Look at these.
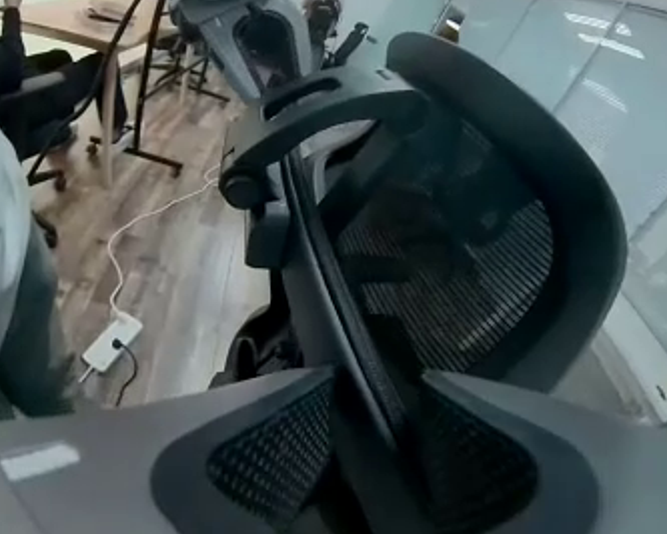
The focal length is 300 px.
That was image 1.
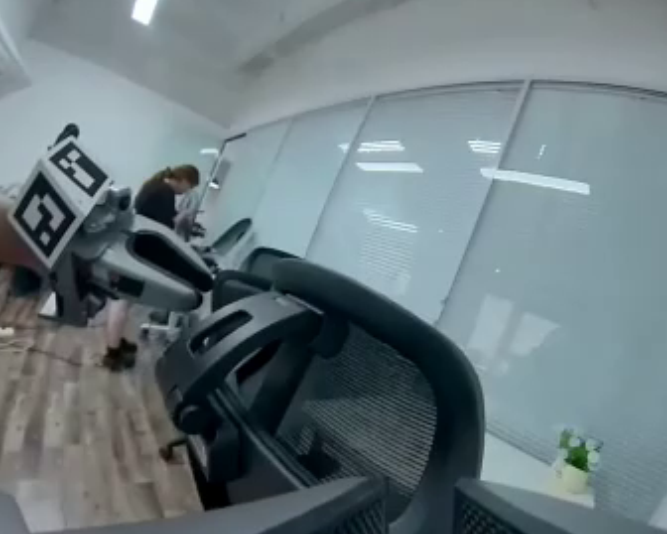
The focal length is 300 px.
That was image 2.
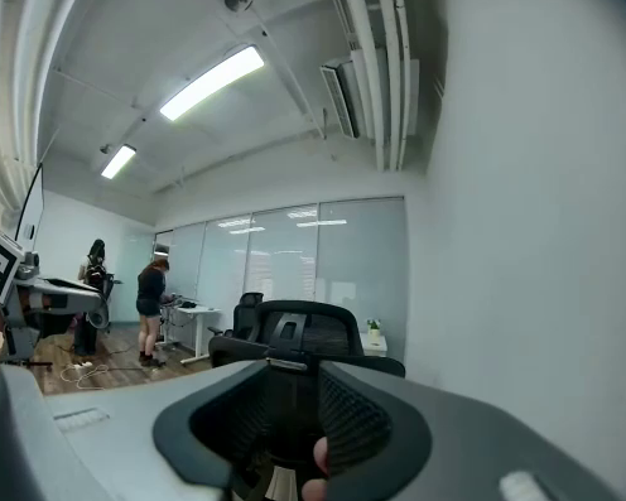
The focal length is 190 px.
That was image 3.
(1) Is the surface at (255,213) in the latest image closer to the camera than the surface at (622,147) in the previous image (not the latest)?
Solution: no
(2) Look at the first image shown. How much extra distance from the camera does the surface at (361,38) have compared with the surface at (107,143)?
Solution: 207 cm
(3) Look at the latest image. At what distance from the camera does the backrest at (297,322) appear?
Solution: 39 cm
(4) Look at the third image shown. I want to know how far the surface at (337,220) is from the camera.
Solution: 232 cm
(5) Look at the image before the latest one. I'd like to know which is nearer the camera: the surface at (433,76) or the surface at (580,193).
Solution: the surface at (580,193)
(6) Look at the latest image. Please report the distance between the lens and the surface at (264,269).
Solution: 250 cm
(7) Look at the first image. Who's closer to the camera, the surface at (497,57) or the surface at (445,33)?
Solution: the surface at (497,57)
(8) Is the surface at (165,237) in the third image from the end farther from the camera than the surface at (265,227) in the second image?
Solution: no
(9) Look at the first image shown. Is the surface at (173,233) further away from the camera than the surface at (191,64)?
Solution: no
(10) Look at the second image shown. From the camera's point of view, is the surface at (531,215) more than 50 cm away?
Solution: yes
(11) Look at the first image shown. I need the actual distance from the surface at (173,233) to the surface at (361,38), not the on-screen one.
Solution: 356 cm
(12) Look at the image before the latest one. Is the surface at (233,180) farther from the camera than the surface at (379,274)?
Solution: yes
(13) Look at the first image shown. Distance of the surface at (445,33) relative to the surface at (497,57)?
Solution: 143 cm
